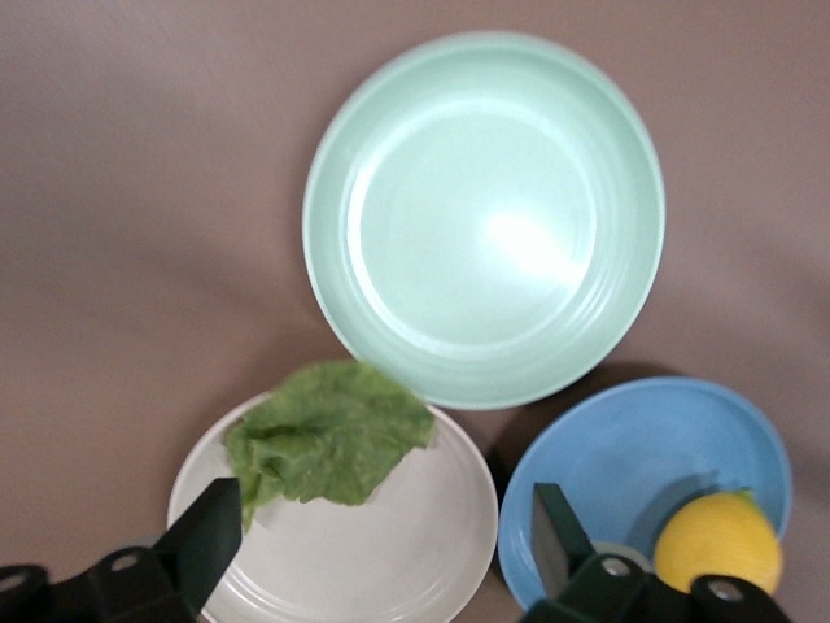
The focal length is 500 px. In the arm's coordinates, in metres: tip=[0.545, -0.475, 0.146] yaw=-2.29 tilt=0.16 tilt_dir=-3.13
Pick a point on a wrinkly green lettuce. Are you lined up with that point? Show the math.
Wrinkly green lettuce: pixel (330, 434)
Where the gripper would land: (378, 387)
Gap right in the picture ≈ -0.028 m
Gap up in the picture ≈ -0.031 m
Picture right, in the arm's axes = (cos(yaw), sin(yaw)) = (cos(-2.29), sin(-2.29)) = (-0.659, -0.752)
Picture up, in the arm's axes = (-sin(yaw), cos(yaw)) = (0.752, -0.659)
Move = gap right × picture right + gap up × picture up = -0.028 × (-0.659, -0.752) + (-0.031) × (0.752, -0.659) = (-0.005, 0.041) m
New position = tip + move = (0.545, -0.475) + (-0.005, 0.041) = (0.540, -0.434) m
Distance to move = √((-0.005)² + 0.041²) = 0.041 m
Lined up (within 0.02 m)? 0.041 ≥ 0.02, so no
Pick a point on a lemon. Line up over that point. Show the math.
Lemon: pixel (719, 535)
Where the gripper would land: (378, 387)
Gap right in the picture ≈ 0.200 m
Gap up in the picture ≈ -0.098 m
Picture right, in the arm's axes = (cos(yaw), sin(yaw)) = (cos(-2.29), sin(-2.29)) = (-0.659, -0.752)
Picture up, in the arm's axes = (-sin(yaw), cos(yaw)) = (0.752, -0.659)
Move = gap right × picture right + gap up × picture up = 0.200 × (-0.659, -0.752) + (-0.098) × (0.752, -0.659) = (-0.205, -0.086) m
New position = tip + move = (0.545, -0.475) + (-0.205, -0.086) = (0.340, -0.561) m
Distance to move = √((-0.205)² + (-0.086)²) = 0.222 m
Lined up before moving (within 0.02 m)? 0.222 ≥ 0.02, so no
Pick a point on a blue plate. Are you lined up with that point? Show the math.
Blue plate: pixel (652, 444)
Where the gripper would land: (378, 387)
Gap right in the picture ≈ 0.182 m
Gap up in the picture ≈ -0.059 m
Picture right, in the arm's axes = (cos(yaw), sin(yaw)) = (cos(-2.29), sin(-2.29)) = (-0.659, -0.752)
Picture up, in the arm's axes = (-sin(yaw), cos(yaw)) = (0.752, -0.659)
Move = gap right × picture right + gap up × picture up = 0.182 × (-0.659, -0.752) + (-0.059) × (0.752, -0.659) = (-0.164, -0.098) m
New position = tip + move = (0.545, -0.475) + (-0.164, -0.098) = (0.381, -0.573) m
Distance to move = √((-0.164)² + (-0.098)²) = 0.191 m
Lined up (within 0.02 m)? 0.191 ≥ 0.02, so no
